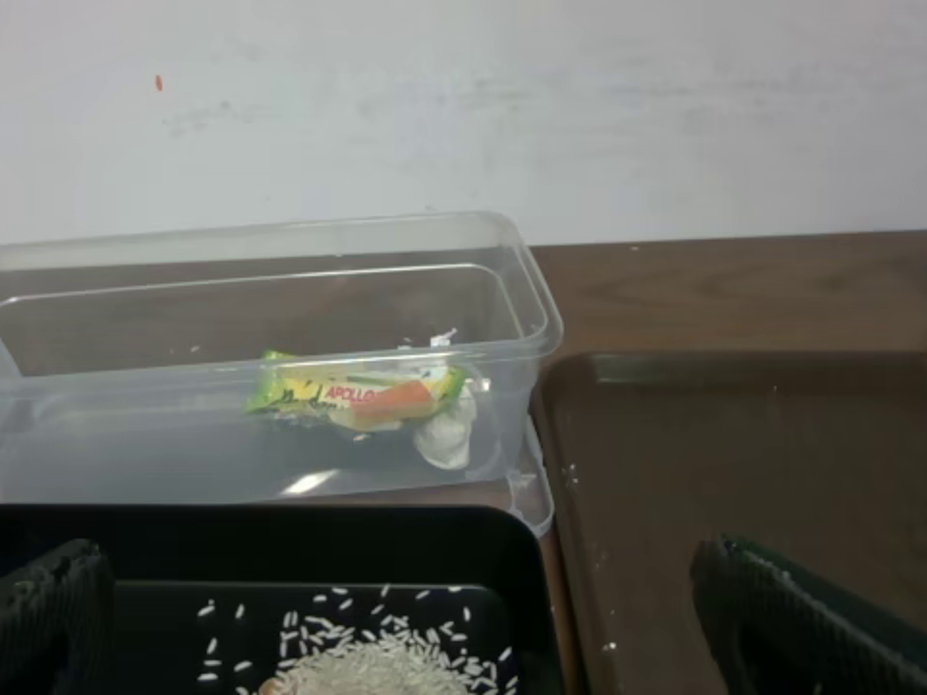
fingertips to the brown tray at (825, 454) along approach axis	0.21 meters.
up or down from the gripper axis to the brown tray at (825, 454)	Down.
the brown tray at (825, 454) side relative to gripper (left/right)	Right.
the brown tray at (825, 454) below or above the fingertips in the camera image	Above.
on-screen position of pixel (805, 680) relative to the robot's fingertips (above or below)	Below.
